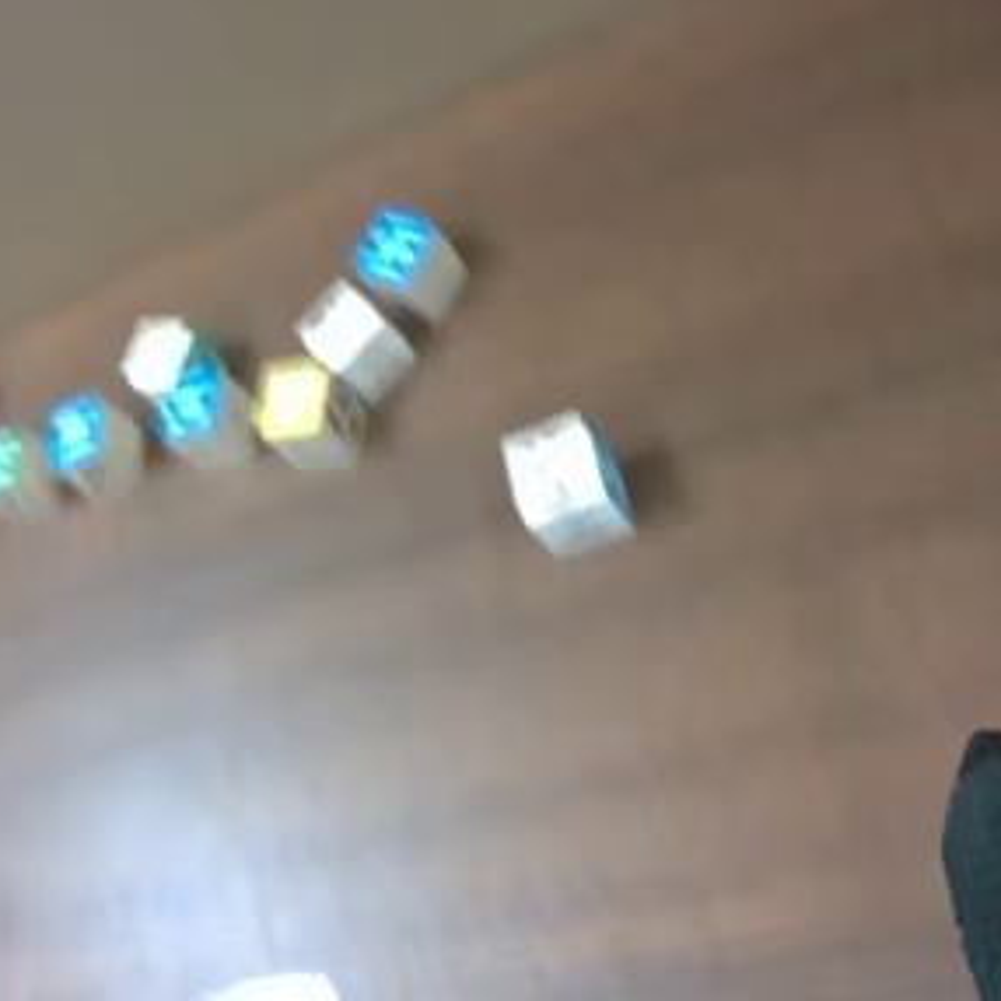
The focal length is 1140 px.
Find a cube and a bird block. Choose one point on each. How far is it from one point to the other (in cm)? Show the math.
Cube: pixel (565, 474), depth ~ 38.7 cm
Bird block: pixel (407, 264), depth ~ 47.7 cm
Offset across the image ~ 9.6 cm
Depth offset = 47.7 - 38.7 = 9.0 cm
Straight-line distance = sqrt(offset across the image**2 + depth offset**2) = sqrt(9.6**2 + 9.0**2) = 13.2 cm
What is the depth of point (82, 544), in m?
0.537
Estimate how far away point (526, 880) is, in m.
0.354
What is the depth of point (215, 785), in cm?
43.2
